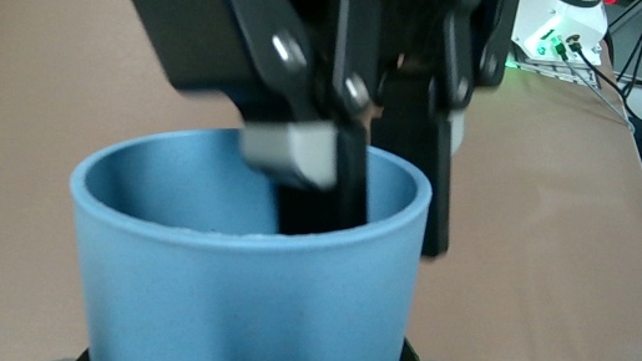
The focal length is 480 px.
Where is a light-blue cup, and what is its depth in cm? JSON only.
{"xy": [229, 326], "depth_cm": 8.1}
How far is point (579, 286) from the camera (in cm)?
65.8
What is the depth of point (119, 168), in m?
0.116
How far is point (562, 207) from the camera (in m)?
0.718
